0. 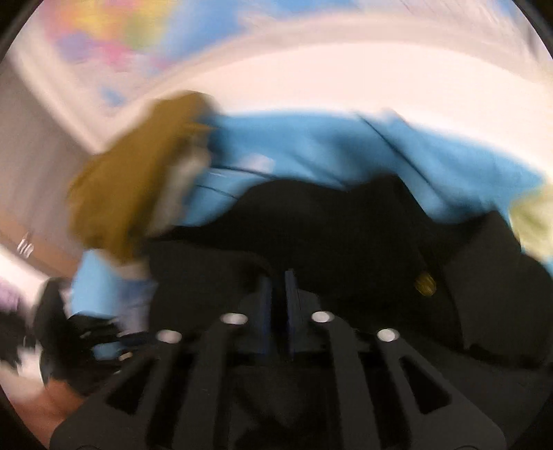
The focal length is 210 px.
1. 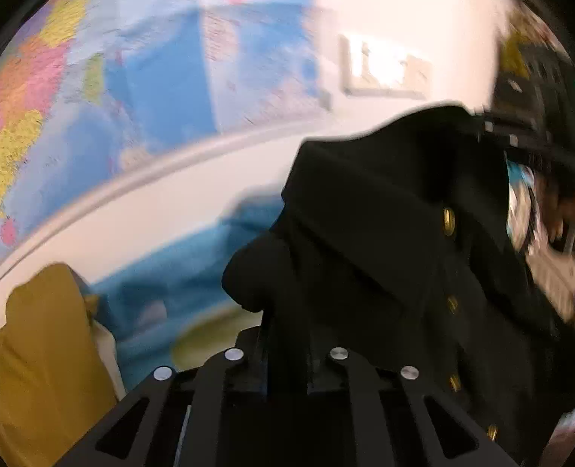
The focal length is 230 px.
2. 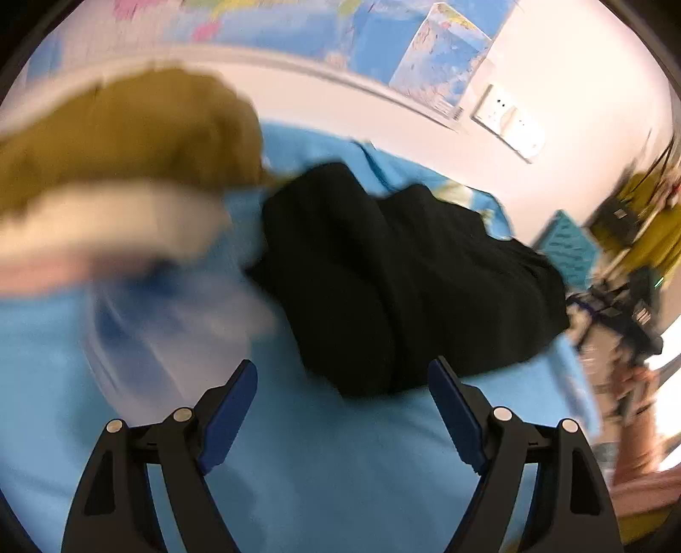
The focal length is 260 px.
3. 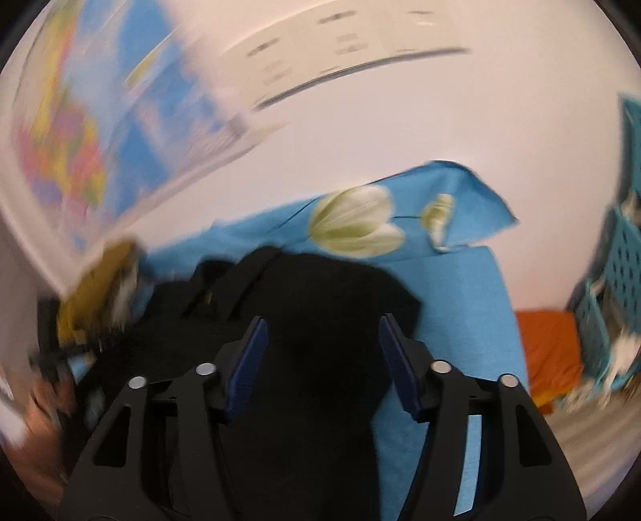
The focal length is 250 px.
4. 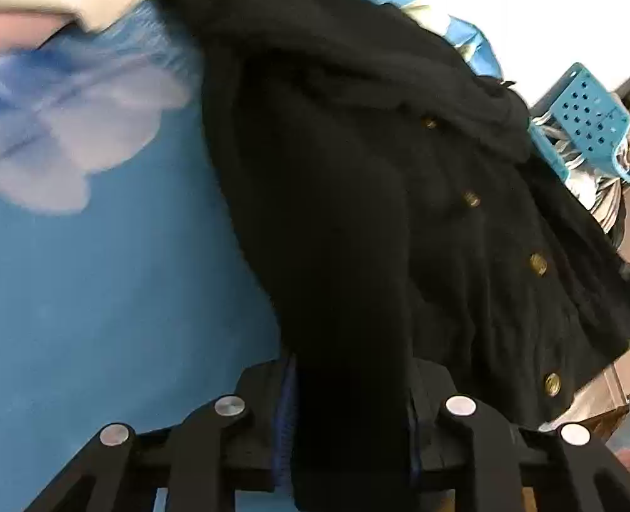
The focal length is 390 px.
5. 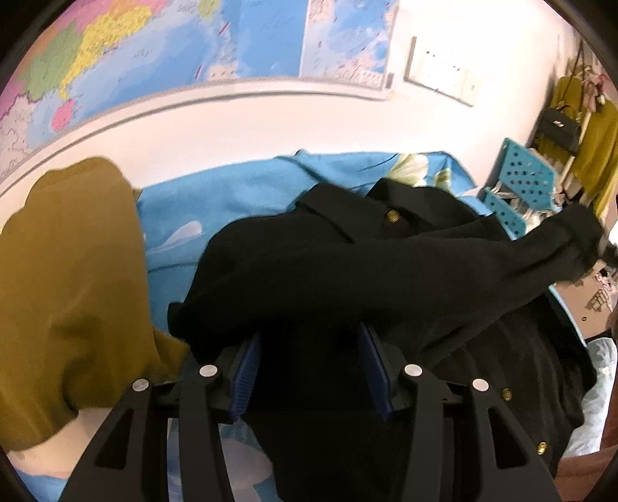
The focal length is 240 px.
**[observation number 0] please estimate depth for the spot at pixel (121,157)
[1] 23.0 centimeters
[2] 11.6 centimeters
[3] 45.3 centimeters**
[1] 23.0 centimeters

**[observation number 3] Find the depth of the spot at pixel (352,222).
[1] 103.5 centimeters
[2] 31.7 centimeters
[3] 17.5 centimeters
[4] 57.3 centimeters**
[2] 31.7 centimeters

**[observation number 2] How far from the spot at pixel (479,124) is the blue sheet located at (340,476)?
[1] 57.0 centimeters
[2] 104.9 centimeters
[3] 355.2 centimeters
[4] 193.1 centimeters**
[1] 57.0 centimeters

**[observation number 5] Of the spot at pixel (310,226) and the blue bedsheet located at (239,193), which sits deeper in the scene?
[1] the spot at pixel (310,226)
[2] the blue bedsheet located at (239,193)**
[2] the blue bedsheet located at (239,193)

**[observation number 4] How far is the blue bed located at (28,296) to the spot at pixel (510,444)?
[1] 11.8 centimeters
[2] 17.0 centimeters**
[2] 17.0 centimeters

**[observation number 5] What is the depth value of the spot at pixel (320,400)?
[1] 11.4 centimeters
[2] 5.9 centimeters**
[1] 11.4 centimeters

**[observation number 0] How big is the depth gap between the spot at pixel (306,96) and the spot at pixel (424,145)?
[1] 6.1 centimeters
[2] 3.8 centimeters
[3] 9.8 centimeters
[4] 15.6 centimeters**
[2] 3.8 centimeters

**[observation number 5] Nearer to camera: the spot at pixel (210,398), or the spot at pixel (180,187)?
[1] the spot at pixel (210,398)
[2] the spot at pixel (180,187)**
[1] the spot at pixel (210,398)

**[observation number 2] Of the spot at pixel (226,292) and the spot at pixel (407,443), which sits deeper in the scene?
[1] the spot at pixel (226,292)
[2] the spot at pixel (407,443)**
[1] the spot at pixel (226,292)

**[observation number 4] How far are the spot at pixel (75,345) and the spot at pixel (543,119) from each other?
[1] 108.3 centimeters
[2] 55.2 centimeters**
[1] 108.3 centimeters

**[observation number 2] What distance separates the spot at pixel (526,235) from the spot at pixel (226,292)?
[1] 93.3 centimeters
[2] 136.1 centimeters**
[1] 93.3 centimeters

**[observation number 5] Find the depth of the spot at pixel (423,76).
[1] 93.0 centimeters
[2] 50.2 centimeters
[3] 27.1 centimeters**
[3] 27.1 centimeters

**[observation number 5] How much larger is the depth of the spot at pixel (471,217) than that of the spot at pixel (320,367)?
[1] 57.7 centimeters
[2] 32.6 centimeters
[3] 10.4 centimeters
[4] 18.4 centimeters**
[4] 18.4 centimeters

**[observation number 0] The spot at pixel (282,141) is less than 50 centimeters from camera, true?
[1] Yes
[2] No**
[1] Yes

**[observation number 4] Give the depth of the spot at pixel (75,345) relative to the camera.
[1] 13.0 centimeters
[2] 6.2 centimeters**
[1] 13.0 centimeters

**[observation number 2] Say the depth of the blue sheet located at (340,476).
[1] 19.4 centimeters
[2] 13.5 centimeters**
[2] 13.5 centimeters

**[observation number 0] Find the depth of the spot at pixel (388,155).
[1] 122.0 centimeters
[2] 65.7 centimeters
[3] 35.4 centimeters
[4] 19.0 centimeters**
[4] 19.0 centimeters

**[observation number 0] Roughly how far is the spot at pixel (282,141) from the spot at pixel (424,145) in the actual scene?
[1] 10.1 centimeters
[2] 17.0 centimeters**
[2] 17.0 centimeters

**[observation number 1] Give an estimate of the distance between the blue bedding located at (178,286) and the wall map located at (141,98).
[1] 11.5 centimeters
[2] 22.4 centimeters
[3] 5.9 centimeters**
[2] 22.4 centimeters

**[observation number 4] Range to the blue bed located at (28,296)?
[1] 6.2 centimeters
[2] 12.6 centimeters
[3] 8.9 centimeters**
[2] 12.6 centimeters

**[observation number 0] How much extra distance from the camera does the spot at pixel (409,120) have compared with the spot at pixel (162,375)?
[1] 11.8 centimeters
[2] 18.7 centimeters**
[1] 11.8 centimeters

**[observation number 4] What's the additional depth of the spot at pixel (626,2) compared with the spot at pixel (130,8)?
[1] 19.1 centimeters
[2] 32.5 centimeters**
[2] 32.5 centimeters

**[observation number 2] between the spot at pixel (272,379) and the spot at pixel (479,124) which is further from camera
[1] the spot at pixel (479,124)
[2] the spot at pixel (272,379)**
[1] the spot at pixel (479,124)

